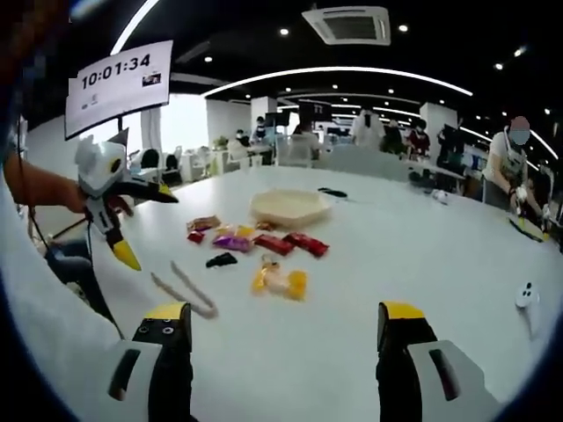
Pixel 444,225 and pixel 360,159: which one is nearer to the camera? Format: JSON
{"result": "pixel 444,225"}
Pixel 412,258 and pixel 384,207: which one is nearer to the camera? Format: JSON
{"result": "pixel 412,258"}
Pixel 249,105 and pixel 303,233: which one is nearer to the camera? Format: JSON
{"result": "pixel 303,233"}
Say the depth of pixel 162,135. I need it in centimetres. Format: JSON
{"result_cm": 377.5}
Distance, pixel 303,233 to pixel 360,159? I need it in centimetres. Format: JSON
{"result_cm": 91.8}
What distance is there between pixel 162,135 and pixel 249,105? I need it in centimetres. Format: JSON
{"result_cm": 341.1}
